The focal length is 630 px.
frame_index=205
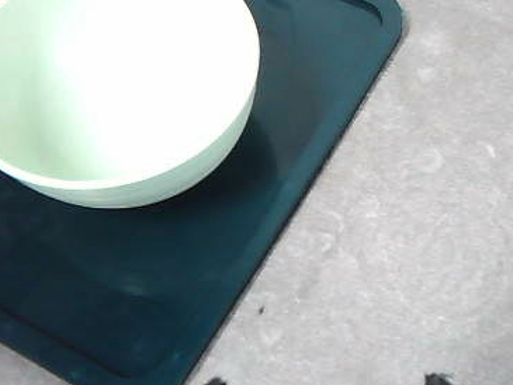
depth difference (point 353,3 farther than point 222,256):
7 cm.
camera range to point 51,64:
34 cm.
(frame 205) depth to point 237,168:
33 cm.
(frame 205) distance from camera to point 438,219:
31 cm.
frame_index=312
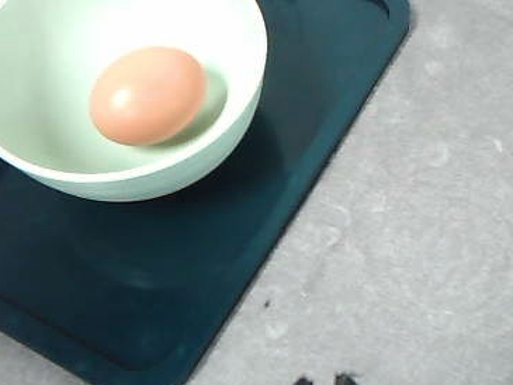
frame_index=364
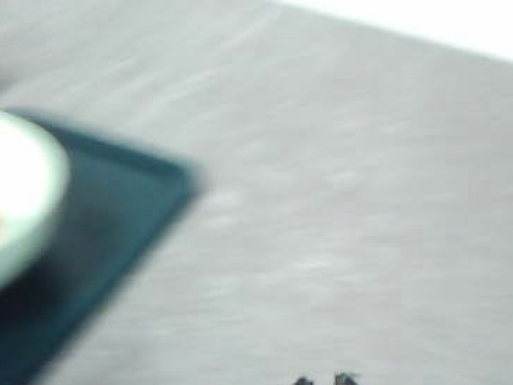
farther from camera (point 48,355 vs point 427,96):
Point 427,96.
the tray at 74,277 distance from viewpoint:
36 cm.
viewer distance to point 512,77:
62 cm.
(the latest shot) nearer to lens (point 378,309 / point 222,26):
Point 378,309.
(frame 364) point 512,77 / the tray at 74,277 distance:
47 cm.
